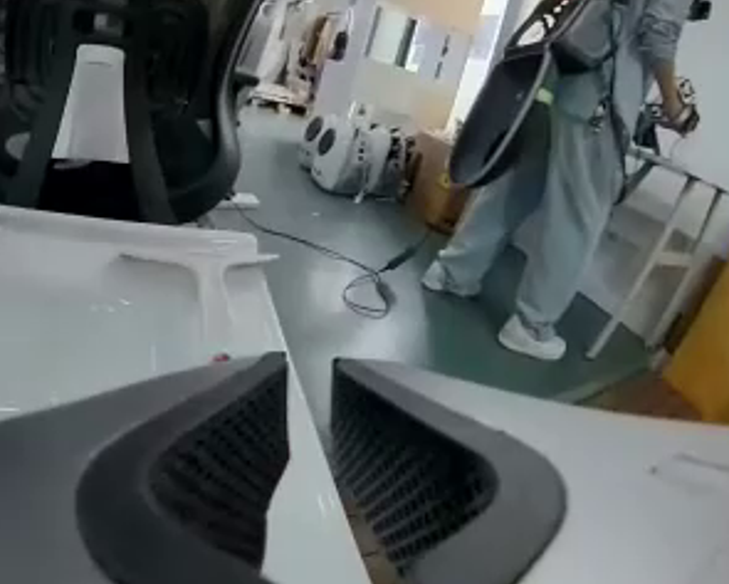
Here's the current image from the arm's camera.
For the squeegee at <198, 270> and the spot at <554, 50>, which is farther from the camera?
The spot at <554, 50>
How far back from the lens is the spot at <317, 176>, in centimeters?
About 218.4 cm
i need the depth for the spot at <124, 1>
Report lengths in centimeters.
About 34.1 cm
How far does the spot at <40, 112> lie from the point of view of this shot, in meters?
About 0.332 m
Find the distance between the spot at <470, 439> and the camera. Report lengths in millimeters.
About 78 mm
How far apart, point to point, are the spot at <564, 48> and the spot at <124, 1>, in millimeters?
About 1002 mm
